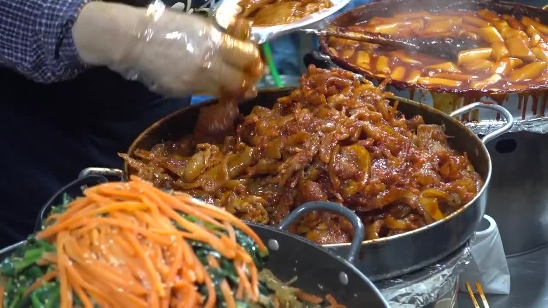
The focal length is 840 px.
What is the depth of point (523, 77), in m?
1.30
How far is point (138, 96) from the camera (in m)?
1.26
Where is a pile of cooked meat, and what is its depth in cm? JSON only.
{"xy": [323, 161], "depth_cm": 96.4}
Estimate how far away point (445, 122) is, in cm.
106.3
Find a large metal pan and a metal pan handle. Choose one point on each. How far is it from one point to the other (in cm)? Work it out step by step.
Large metal pan: pixel (377, 249), depth: about 86.5 cm
Metal pan handle: pixel (335, 210), depth: about 81.1 cm
Difference across the image: about 6.4 cm
Depth difference = 86.5 - 81.1 = 5.4 cm
Total distance = sqrt(difference across the image^2 + depth difference^2) = sqrt(6.4^2 + 5.4^2) = 8.4 cm
